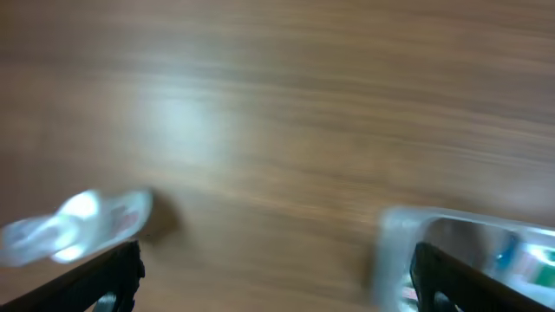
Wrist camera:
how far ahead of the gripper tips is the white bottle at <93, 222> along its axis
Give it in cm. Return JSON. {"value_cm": 11.6}
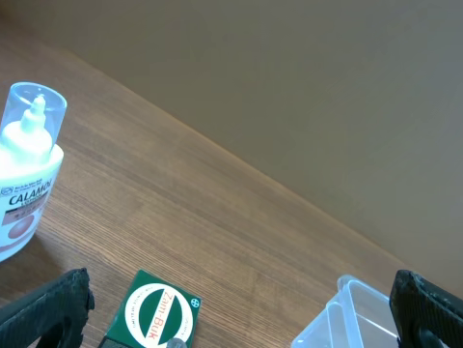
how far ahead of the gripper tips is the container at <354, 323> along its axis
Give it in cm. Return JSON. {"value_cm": 9.6}
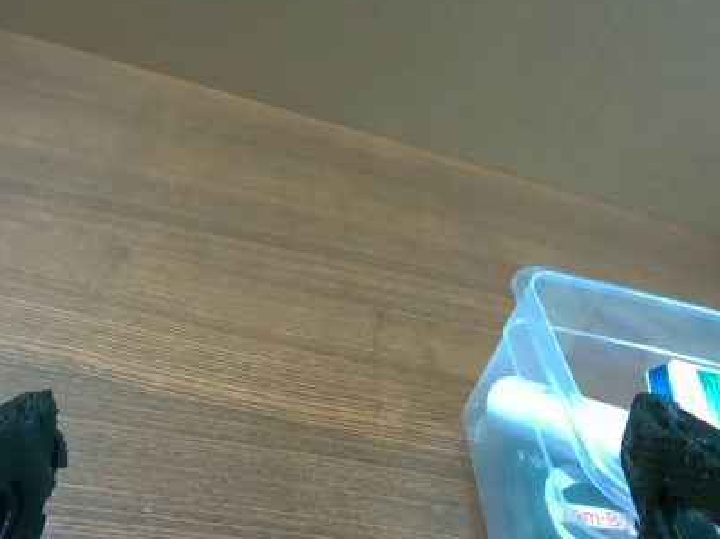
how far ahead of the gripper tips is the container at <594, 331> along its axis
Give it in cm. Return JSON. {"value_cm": 18.5}
